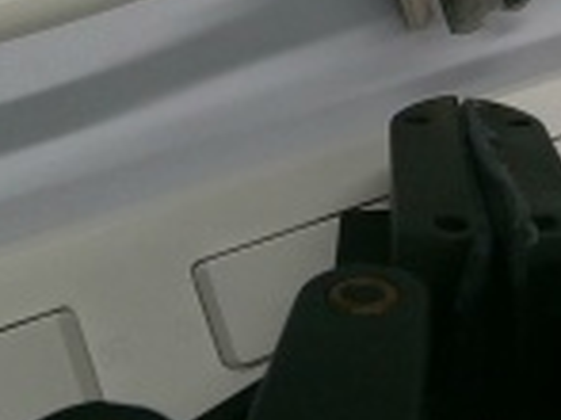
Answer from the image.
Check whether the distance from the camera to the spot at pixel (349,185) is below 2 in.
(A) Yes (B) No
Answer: B
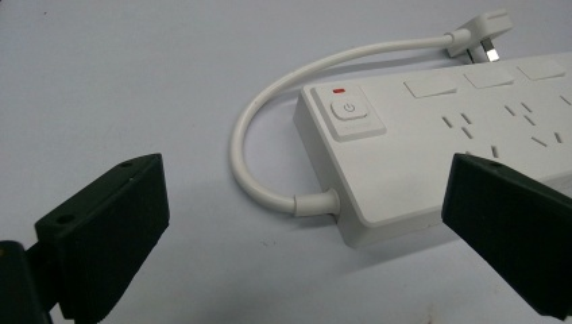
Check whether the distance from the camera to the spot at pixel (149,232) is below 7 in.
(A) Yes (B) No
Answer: A
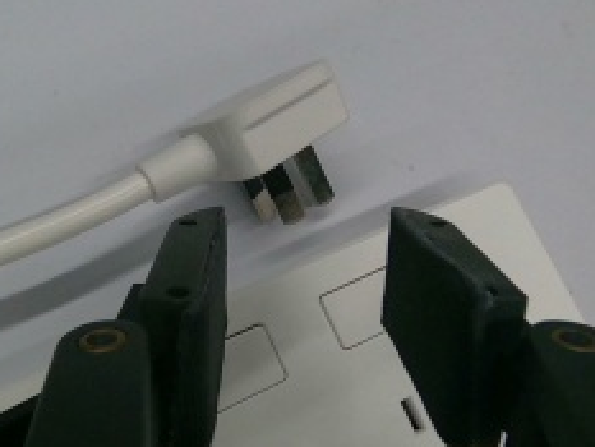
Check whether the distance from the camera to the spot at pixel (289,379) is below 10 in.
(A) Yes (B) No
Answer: A
